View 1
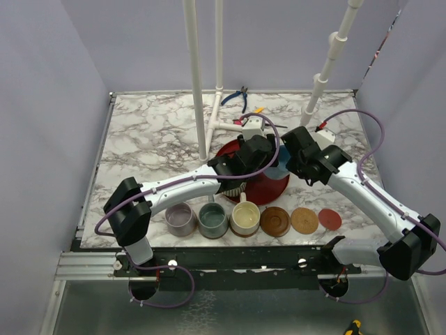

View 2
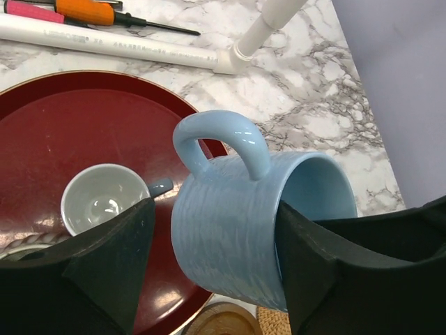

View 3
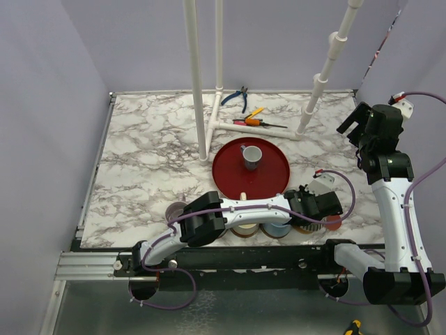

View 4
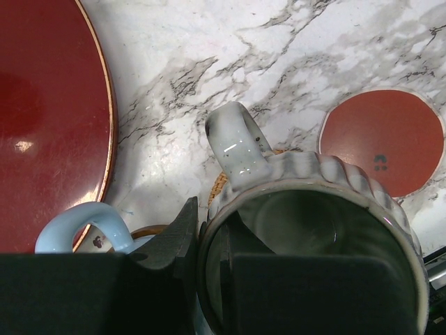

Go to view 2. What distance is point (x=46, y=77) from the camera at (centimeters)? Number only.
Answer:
28.4
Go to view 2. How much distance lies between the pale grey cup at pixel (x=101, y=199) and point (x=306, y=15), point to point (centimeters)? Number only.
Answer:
50.8
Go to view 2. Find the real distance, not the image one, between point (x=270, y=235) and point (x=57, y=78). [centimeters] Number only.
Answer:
29.1
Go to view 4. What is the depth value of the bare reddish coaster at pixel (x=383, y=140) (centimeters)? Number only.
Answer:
19.7
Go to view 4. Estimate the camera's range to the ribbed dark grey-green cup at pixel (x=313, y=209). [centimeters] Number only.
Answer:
14.6
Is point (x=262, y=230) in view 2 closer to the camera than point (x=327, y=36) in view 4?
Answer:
yes
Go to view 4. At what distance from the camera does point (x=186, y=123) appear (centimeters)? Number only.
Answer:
20.7
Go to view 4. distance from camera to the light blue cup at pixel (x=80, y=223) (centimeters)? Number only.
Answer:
15.4
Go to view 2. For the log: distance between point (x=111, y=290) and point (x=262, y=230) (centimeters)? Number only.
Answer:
6.9
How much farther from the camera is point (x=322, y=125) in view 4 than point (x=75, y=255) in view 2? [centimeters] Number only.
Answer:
12.5
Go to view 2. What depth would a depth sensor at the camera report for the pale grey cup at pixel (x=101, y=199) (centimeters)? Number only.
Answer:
24.0
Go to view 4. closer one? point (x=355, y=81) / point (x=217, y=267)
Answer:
point (x=217, y=267)
